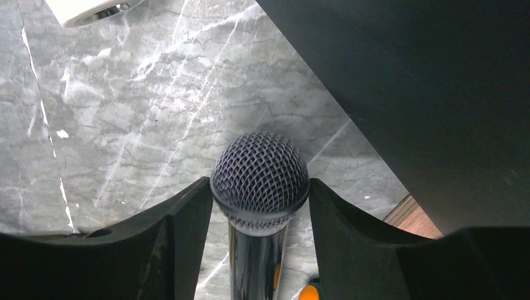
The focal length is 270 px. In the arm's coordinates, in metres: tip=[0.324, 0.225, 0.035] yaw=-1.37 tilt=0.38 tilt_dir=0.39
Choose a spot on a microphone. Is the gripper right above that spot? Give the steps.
Microphone: at (260, 176)
Going straight down, the gripper lands at: (259, 182)
Offset right in the image ≈ 0.002 m
Offset up in the image ≈ 0.015 m
Image right, in the arm's axes = (cos(yaw), sin(yaw)) = (cos(-1.37), sin(-1.37)) = (0.199, -0.980)
Image up, in the arm's axes = (-sin(yaw), cos(yaw)) = (0.980, 0.199)
Move = offset right · image right + offset up · image up = 0.002 · (0.199, -0.980) + 0.015 · (0.980, 0.199) = (0.015, 0.001) m
New position = tip + move = (0.324, 0.225) + (0.015, 0.001) = (0.339, 0.226) m
Length of the move = √(0.015² + 0.001²) = 0.015 m
Lined up (within 0.02 m)? 0.015 < 0.02, so yes
